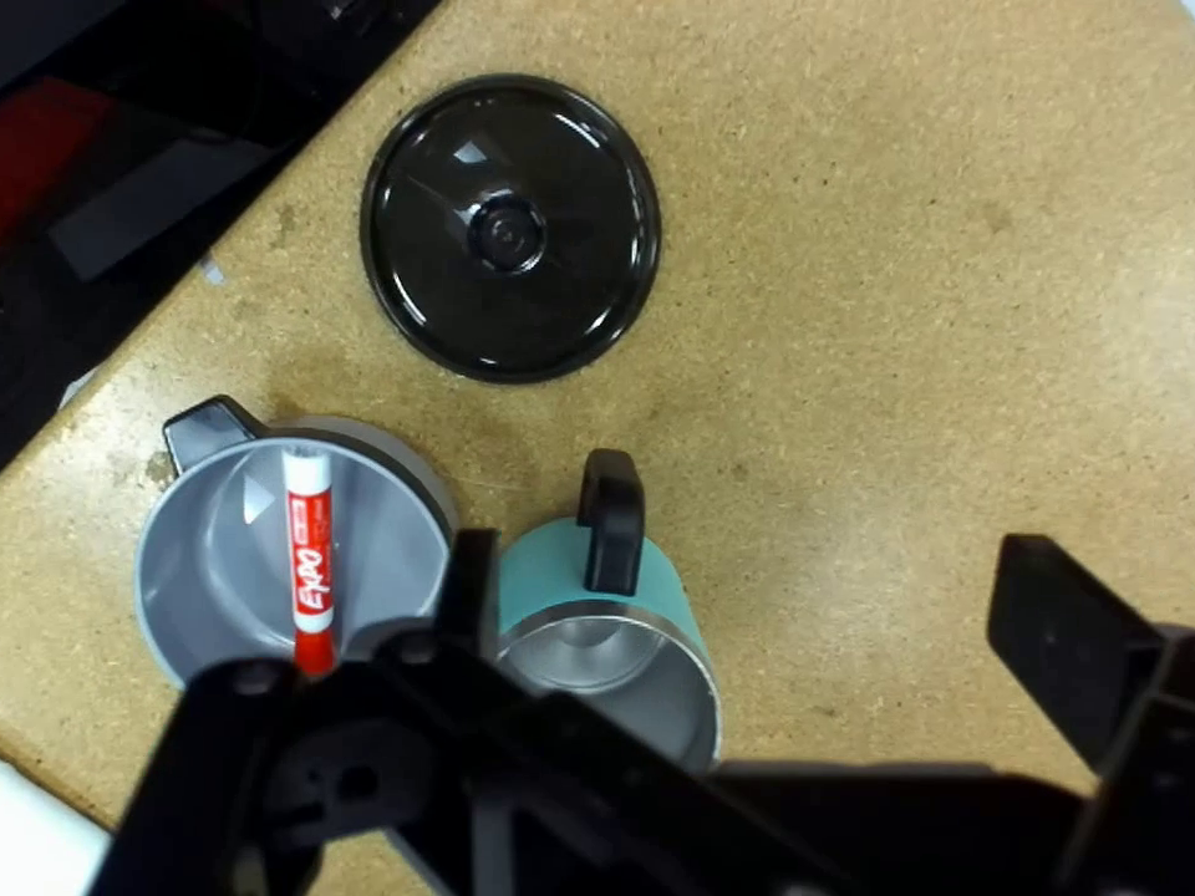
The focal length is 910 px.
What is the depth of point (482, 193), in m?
0.367
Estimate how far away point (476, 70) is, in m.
0.365
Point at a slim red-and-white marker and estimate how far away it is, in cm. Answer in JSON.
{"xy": [308, 468], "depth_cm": 36.0}
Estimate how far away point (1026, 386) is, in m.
0.403
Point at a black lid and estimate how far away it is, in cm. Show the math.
Location: (512, 203)
Endpoints: (510, 75), (510, 381)
Size in pixels = 381 - 75 = 306 px
True size ~ 12.2 cm
Distance = focal length * true size / size in pixels = 910 * 12.2 / 306 = 36.3 cm
